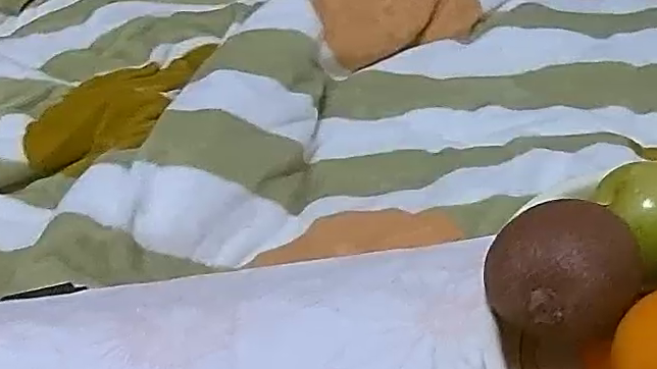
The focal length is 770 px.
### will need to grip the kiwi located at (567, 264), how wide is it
0.054 m.

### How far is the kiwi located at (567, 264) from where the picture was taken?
0.245 m.

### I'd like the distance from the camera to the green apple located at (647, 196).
0.288 m.

